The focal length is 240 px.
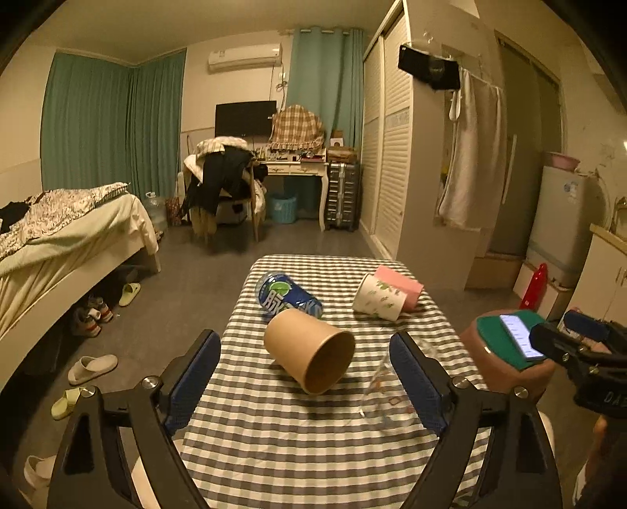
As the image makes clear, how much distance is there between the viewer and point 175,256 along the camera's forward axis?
1.83 meters

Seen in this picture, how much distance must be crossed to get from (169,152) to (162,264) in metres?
1.92

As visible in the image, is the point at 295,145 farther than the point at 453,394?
Yes

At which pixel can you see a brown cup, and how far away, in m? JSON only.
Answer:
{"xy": [310, 354], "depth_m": 0.235}

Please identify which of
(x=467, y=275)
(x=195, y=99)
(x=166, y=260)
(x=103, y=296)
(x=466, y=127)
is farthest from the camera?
(x=195, y=99)

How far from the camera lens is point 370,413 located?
240mm

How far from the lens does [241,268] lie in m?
1.69

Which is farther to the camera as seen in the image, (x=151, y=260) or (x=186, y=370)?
(x=151, y=260)

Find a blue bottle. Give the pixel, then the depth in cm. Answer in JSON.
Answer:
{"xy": [288, 296], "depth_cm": 35.5}

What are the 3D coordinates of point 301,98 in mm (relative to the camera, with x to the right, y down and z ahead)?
(-32, -1949, 2265)

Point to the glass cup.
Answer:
[386, 396]

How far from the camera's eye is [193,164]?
5.198 ft

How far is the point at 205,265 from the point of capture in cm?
170.3

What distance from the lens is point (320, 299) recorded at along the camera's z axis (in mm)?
463

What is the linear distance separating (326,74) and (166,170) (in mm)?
2398

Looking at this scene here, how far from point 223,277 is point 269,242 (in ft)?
2.25

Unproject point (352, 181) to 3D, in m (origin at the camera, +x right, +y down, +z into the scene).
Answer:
(0.487, -0.875, 2.283)

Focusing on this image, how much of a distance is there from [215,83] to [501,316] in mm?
3356

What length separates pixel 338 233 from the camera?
245.7cm

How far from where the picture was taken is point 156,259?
4.986 feet
